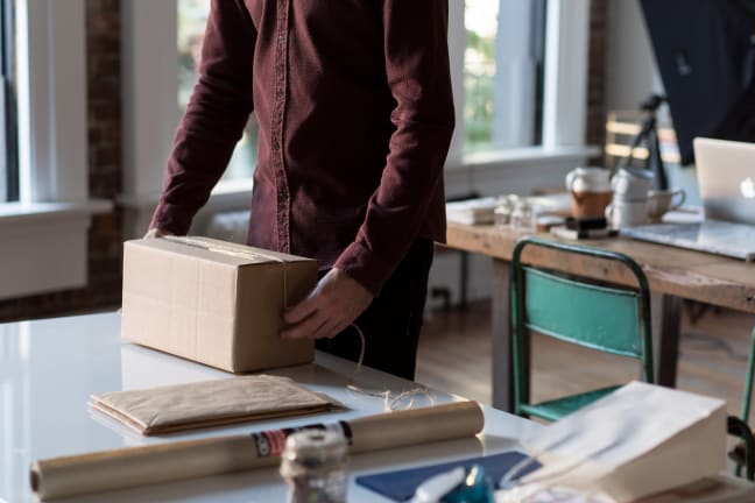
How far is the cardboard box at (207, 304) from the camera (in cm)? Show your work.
Edge pixels: (122, 286), (314, 286)
Physical size ≈ 27.7 cm
Size in the image = 314 − 122 = 192 px
Focal length ≈ 1310 px
Distance from the camera = focal length × physical size ÷ size in the image = 1310 × 27.7 ÷ 192 = 189.0 cm
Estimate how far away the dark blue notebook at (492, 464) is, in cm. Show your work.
Edge pixels: (371, 491), (539, 463)
Physical size ≈ 19.2 cm
Size in the image = √((539 − 371)² + (491 − 463)²) = 170 px
Distance from the camera = focal length × physical size ÷ size in the image = 1310 × 19.2 ÷ 170 = 148.0 cm
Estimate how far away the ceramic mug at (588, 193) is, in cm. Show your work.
Edge pixels: (588, 167), (588, 218)
Physical size ≈ 13.5 cm
Size in the image = 218 − 167 = 51 px
Distance from the camera = focal length × physical size ÷ size in the image = 1310 × 13.5 ÷ 51 = 346.8 cm
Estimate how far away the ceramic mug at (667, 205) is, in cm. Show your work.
Edge pixels: (648, 197), (685, 197)
Physical size ≈ 10.0 cm
Size in the image = 685 − 648 = 37 px
Distance from the camera = focal length × physical size ÷ size in the image = 1310 × 10.0 ÷ 37 = 354.1 cm
